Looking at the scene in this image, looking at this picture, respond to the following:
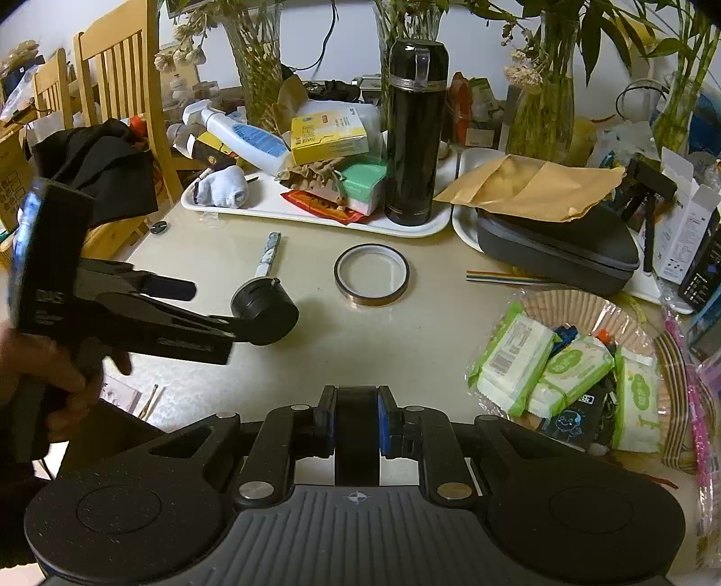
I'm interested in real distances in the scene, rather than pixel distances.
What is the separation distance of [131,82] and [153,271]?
61.1 cm

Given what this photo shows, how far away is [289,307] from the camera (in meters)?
0.31

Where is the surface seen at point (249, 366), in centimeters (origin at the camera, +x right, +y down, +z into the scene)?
(-10.8, 5.4, 32.4)

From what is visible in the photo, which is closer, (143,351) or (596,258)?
(143,351)

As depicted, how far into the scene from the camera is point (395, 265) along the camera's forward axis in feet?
1.29

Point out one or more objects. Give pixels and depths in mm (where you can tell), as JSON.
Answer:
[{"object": "black tape roll", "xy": [358, 433]}, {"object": "caster", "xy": [271, 316], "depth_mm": 298}]

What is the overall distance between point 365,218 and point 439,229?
99 millimetres

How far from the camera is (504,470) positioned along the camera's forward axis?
0.06m

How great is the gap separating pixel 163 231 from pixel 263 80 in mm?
305

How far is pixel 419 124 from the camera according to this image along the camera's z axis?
323 millimetres

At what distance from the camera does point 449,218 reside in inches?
16.59

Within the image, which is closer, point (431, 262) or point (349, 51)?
point (431, 262)

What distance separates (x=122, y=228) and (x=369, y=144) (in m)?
0.57

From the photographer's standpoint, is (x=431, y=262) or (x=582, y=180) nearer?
(x=582, y=180)

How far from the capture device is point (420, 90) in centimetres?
28.5

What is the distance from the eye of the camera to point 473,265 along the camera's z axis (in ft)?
1.29

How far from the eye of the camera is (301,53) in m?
0.84

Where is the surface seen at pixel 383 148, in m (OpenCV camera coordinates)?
(0.035, -0.225, 0.424)
